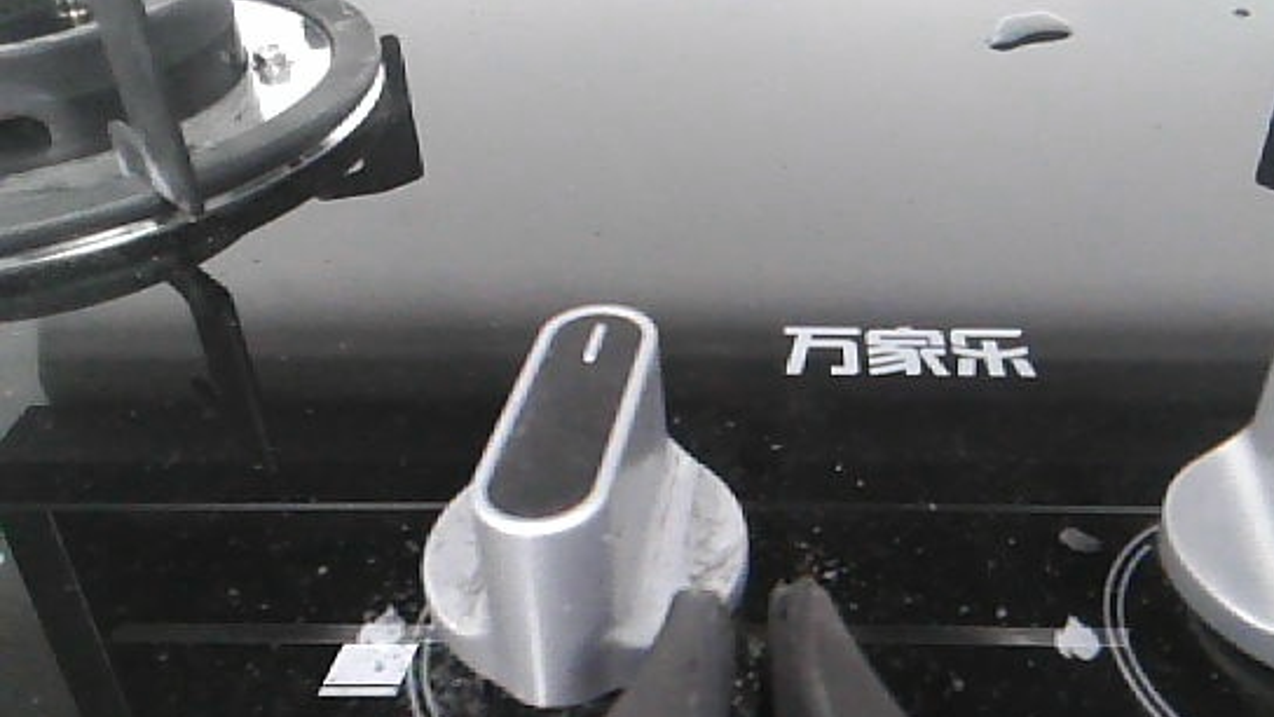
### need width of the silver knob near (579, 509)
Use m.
It measures about 0.037 m.

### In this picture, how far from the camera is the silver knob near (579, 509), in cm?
Approximately 12.6 cm.

